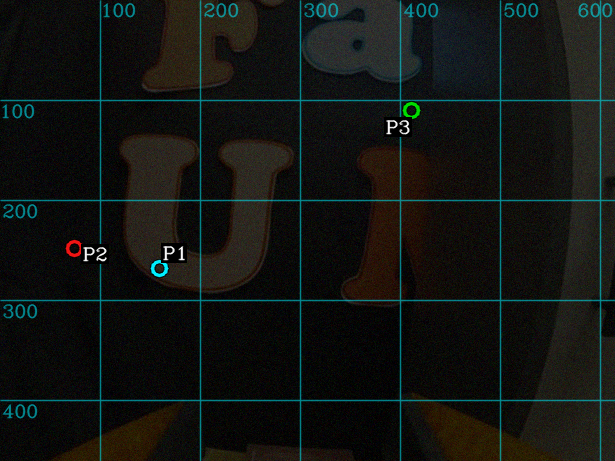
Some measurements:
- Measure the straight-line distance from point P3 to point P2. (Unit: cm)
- 70.4 cm
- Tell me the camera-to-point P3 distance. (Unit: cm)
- 70.5 cm
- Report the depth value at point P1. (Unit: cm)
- 72.3 cm
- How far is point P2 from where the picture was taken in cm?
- 74.1 cm
